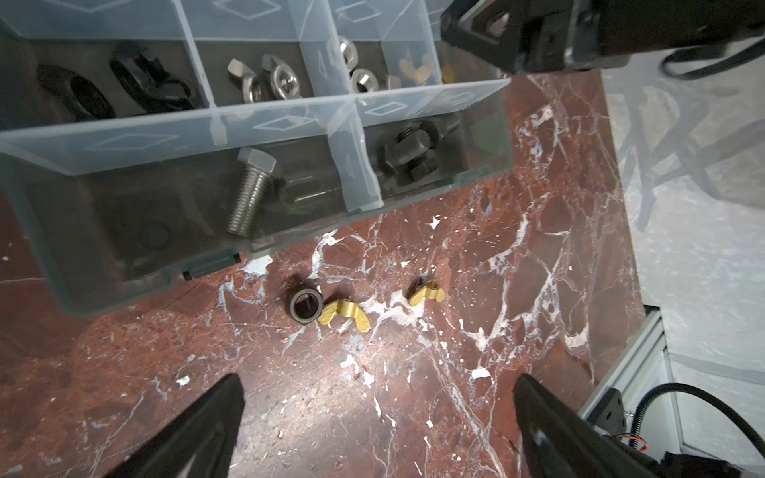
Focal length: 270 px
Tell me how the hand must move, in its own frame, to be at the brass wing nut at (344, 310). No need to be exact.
Left by 25 millimeters; down by 47 millimeters; forward by 95 millimeters

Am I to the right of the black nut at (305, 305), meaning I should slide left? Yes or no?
Yes

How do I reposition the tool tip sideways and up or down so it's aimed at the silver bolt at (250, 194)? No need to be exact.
Left by 79 millimeters; up by 36 millimeters

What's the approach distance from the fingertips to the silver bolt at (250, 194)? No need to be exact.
100 millimeters

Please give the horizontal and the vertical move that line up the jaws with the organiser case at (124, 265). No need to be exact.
Left by 142 millimeters; up by 8 millimeters

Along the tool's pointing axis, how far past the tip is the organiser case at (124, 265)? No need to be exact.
68 millimeters

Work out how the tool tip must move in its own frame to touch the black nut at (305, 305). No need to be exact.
Left by 53 millimeters; down by 41 millimeters; forward by 94 millimeters

